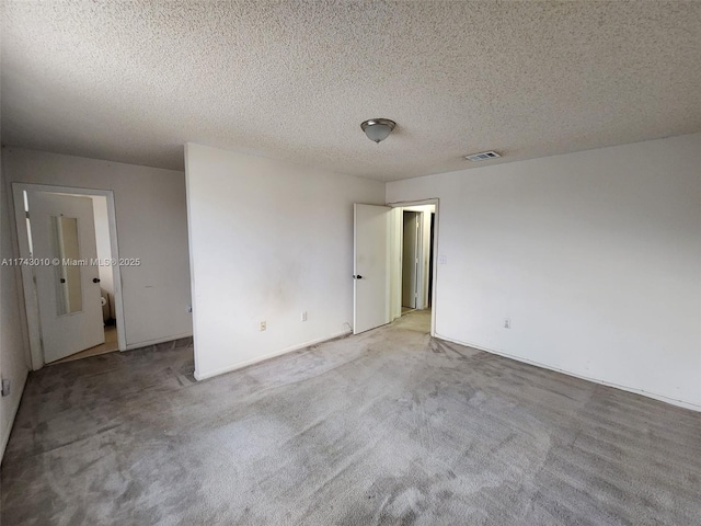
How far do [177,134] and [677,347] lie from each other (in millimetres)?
4737

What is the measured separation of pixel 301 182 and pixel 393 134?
60.1 inches

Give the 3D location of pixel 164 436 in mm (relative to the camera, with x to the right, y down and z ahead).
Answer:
(-1351, 1263, 2180)

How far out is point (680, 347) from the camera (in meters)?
2.61

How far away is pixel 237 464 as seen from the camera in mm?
1933

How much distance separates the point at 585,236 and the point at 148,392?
451 cm

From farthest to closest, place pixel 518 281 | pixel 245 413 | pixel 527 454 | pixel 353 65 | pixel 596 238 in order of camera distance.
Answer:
pixel 518 281 > pixel 596 238 > pixel 245 413 > pixel 527 454 > pixel 353 65

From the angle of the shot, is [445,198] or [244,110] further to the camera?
[445,198]

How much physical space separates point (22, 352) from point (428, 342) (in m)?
4.55

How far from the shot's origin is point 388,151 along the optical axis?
3.09m

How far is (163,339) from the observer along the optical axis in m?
4.13

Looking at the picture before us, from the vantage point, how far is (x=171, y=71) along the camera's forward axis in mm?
1613

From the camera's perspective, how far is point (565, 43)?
136cm

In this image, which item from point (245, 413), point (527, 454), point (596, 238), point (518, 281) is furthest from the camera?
point (518, 281)

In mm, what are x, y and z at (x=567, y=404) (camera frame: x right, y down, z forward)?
(1903, 1241, 2621)

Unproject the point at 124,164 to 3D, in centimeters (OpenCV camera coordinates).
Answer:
(-279, -121, 369)

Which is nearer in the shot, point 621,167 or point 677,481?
point 677,481

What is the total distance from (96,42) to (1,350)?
2.39m

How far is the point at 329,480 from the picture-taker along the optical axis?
5.91 ft

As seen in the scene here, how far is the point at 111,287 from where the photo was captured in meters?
4.92

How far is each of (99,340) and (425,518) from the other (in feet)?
14.6

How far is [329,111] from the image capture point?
2.11m

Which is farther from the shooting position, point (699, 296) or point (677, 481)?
point (699, 296)
